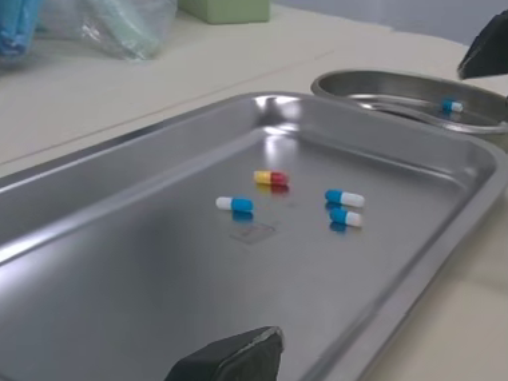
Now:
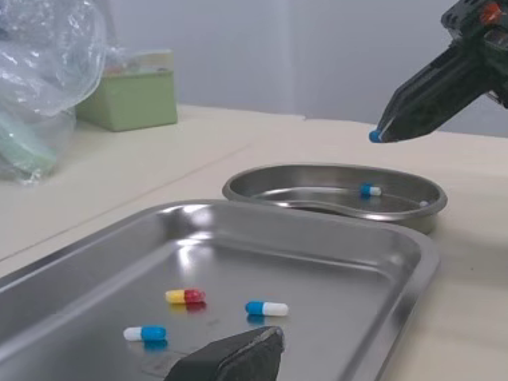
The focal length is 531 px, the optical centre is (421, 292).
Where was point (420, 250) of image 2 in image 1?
[495, 165]
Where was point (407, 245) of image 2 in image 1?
[483, 158]
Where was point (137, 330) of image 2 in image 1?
[227, 200]
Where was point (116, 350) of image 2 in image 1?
[207, 216]
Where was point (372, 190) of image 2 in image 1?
[453, 106]
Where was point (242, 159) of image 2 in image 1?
[330, 62]
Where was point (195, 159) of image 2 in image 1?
[285, 57]
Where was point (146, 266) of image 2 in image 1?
[236, 148]
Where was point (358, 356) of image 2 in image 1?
[425, 250]
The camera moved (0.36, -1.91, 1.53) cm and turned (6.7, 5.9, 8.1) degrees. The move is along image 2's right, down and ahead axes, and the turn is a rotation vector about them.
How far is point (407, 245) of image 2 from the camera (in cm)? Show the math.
Match in image 1: (483, 158)
Lens distortion: small
Without the rotation = (483, 158) rotated by (-6.7, -5.9, -8.1) degrees = (413, 219)
Disparity in y = 219 - 245 = -26 px
Pixels from centre = 219 - 292 = -73 px
Depth = (focal length * move down - pixels from centre * move ahead) / disparity = (531 * (-1.91) - (-73) * 1.53) / (-26) = (-1014.21 - (-111.69)) / (-26) = -902.52 / (-26) = 34.7 cm
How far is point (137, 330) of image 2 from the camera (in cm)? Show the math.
Match in image 1: (227, 200)
Lens distortion: small
Without the rotation = (227, 200) rotated by (-6.7, -5.9, -8.1) degrees = (158, 293)
Disparity in y = 293 - 330 = -37 px
Pixels from centre = 293 - 292 = 1 px
Depth = (focal length * move down - pixels from centre * move ahead) / disparity = (531 * (-1.91) - 1 * 1.53) / (-37) = (-1014.21 - 1.53) / (-37) = -1015.74 / (-37) = 27.5 cm
